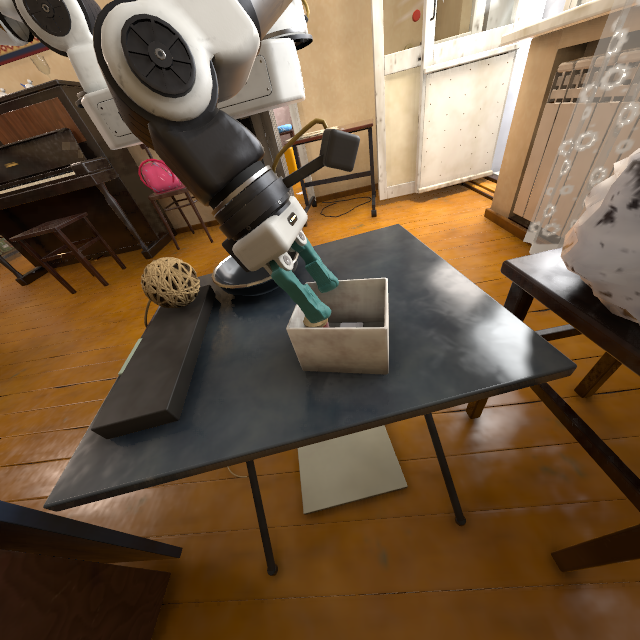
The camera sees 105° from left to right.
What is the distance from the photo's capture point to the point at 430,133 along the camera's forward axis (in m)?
1.689

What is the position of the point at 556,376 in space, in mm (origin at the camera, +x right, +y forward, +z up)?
(229, 239, -55)

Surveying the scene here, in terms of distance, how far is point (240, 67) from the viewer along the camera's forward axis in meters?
0.176

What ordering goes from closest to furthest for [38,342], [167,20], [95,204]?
[167,20]
[38,342]
[95,204]

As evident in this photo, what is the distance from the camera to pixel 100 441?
277 millimetres

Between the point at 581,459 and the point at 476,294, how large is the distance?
23.19 inches

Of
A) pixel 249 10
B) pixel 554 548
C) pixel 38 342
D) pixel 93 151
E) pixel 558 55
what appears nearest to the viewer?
pixel 249 10

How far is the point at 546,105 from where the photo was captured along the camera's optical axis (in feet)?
3.391

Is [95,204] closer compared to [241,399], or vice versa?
[241,399]

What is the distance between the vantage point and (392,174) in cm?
195.7

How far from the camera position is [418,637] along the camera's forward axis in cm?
43.6

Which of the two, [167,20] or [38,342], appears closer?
[167,20]

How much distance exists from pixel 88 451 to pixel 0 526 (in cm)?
20.5

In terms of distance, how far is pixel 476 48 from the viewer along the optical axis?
145.9cm

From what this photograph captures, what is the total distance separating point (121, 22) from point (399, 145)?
2.162m

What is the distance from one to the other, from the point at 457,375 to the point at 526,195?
1.468 metres

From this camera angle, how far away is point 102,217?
2.223 meters

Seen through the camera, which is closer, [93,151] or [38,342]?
[38,342]

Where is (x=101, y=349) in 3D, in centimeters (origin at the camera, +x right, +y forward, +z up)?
(-116.2, 131.1, -15.7)

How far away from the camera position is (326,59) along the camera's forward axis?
1.869 m

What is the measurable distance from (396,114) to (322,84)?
28.21 inches

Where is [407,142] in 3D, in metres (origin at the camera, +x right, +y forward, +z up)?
(0.648, 1.824, 1.314)

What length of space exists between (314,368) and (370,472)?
0.498 m
